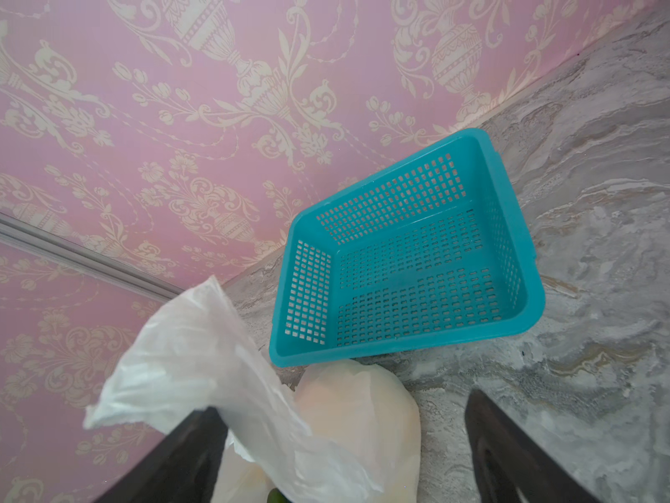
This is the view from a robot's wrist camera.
### If the gripper moves 490 mm in the direction it points, is it still short of the basket at <409, 269>, or not? Yes or no?
No

### how much left or right till im lined up with the basket at <409, 269>
111 mm right

